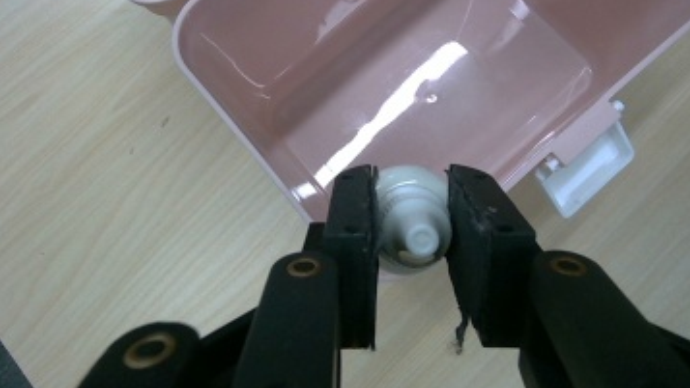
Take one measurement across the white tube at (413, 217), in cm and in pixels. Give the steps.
Actual span: about 2.4 cm
Edge pixels: (412, 166), (415, 267)
Span in pixels = sqrt((415 - 412)^2 + (267 - 166)^2) = 101 px
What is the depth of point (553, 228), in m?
0.284
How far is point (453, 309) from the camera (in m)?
0.280
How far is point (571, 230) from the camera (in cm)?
28.3
